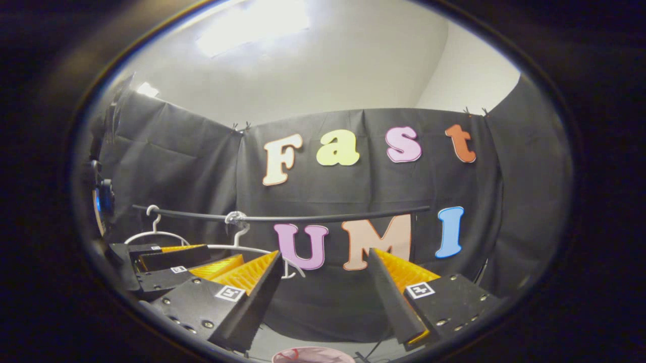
[INFO] more remote of the rail at (x=303, y=219) and the surface at (x=450, y=178): The surface at (x=450, y=178).
[INFO] the surface at (x=450, y=114) depth value: 72.3 cm.
[INFO] dist the surface at (x=388, y=134) to the rail at (x=303, y=219): 73.5 cm.
[INFO] the surface at (x=243, y=143) depth (from camera): 110.0 cm.
[INFO] farther of the surface at (x=388, y=134) and the surface at (x=251, y=175): The surface at (x=251, y=175).
[INFO] the surface at (x=340, y=153) z-depth: 84.2 cm.
[INFO] the surface at (x=304, y=240) depth value: 75.8 cm.
